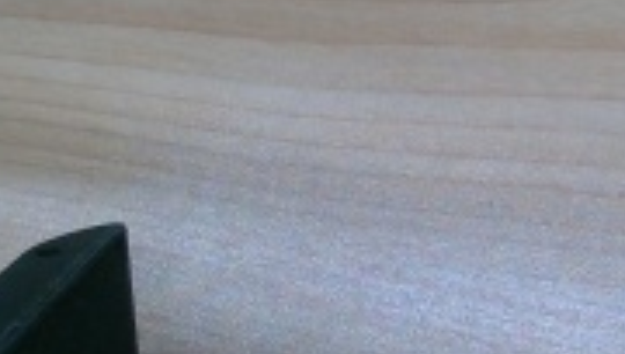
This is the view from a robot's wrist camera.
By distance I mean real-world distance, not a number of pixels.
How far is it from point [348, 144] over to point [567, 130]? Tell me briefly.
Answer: The 3D distance between point [348, 144] and point [567, 130] comes to 41 mm.
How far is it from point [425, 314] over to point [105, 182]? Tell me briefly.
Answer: The 3D distance between point [425, 314] and point [105, 182] comes to 67 mm.
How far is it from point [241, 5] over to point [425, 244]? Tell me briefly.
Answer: The 3D distance between point [241, 5] and point [425, 244] comes to 70 mm.
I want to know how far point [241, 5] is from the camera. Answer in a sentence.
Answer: Relative to the camera, point [241, 5] sits at a depth of 168 mm.
